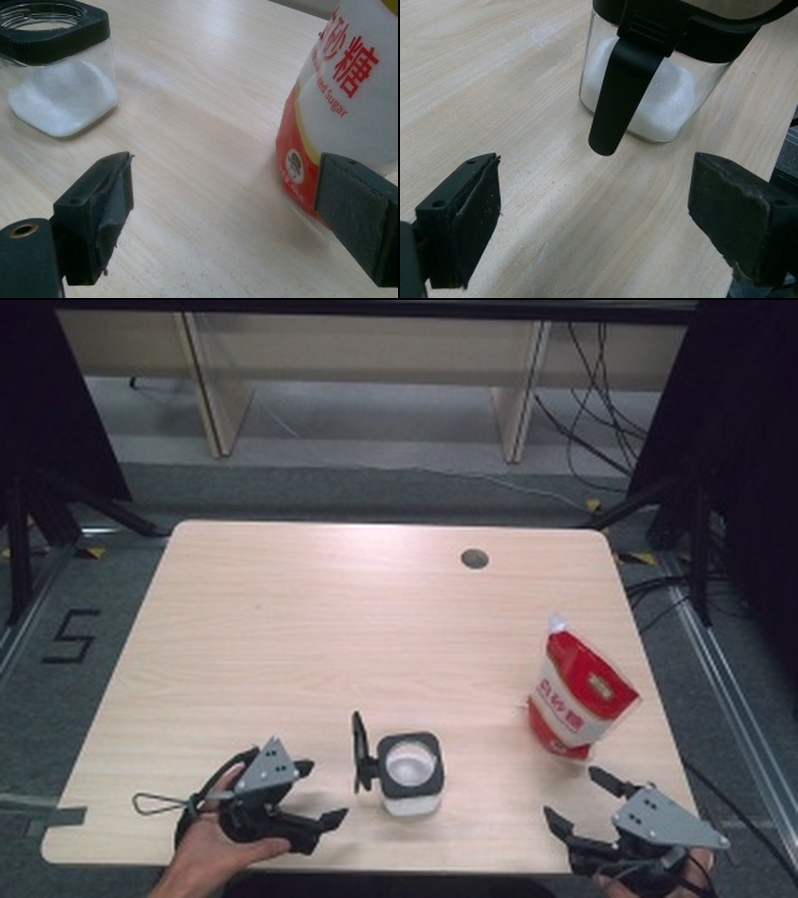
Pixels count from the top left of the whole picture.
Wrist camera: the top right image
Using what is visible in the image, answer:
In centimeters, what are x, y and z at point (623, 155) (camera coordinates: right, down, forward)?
(1.4, 0.4, 16.7)

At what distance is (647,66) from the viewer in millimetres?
106

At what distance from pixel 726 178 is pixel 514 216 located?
0.321 feet

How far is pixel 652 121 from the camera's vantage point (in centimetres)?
16.4

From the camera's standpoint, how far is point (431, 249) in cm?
6.1

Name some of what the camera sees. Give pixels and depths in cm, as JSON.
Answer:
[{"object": "dangling lid", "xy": [625, 79], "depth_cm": 11.0}]

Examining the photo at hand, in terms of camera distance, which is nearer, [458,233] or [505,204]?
[458,233]

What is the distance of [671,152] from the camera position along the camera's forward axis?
17.6 centimetres

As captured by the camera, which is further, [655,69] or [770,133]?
[770,133]

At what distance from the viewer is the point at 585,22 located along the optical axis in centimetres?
24.2

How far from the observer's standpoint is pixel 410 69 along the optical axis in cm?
17.3

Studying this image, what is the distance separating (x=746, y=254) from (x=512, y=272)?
9.4 centimetres

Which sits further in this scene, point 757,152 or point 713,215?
point 757,152

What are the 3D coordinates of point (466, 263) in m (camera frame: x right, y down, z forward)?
(-0.034, 0.030, 0.066)

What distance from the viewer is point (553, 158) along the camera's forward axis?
15.7 cm

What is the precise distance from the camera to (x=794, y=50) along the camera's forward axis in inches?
10.81

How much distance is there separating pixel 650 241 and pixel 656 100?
7.5cm

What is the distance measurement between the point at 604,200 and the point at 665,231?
0.035 m
